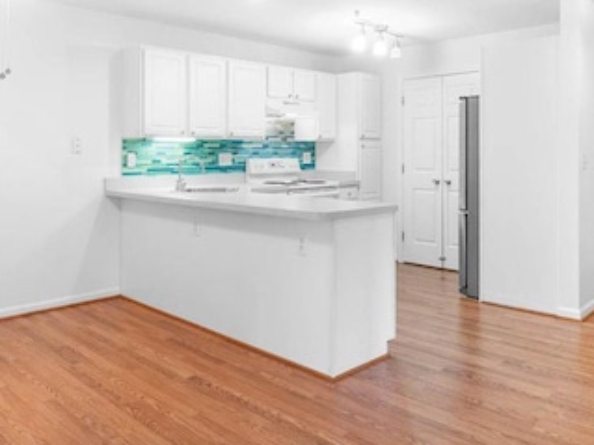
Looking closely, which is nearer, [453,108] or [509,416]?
[509,416]

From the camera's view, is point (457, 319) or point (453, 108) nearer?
point (457, 319)

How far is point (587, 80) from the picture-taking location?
4527 mm

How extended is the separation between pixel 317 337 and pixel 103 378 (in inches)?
48.5

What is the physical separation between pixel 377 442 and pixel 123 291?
3.08m

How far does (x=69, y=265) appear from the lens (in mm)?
4545

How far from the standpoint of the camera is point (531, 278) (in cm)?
470

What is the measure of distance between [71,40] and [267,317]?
9.31 feet

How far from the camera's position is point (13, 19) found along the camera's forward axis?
4038 mm

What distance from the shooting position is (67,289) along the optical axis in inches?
179

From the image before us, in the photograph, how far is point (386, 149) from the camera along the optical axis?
6.77 meters

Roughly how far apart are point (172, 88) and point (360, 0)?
174 centimetres

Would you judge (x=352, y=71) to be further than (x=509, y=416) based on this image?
Yes

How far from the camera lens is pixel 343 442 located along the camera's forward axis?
2.47 m

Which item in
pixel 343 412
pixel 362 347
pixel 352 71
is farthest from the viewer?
pixel 352 71

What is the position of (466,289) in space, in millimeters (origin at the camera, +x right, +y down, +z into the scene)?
(1484, 594, 5176)

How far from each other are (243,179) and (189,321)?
2.25 m

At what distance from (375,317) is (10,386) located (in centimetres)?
212

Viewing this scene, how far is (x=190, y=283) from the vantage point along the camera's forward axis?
4.08 m

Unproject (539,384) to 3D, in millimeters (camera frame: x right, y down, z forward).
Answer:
(1287, 871, 3180)

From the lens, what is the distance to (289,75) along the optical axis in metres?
5.99

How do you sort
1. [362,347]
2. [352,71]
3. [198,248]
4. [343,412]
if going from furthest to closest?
[352,71] > [198,248] > [362,347] > [343,412]

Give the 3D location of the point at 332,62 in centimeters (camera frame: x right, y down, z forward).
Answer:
(42, -202, 708)
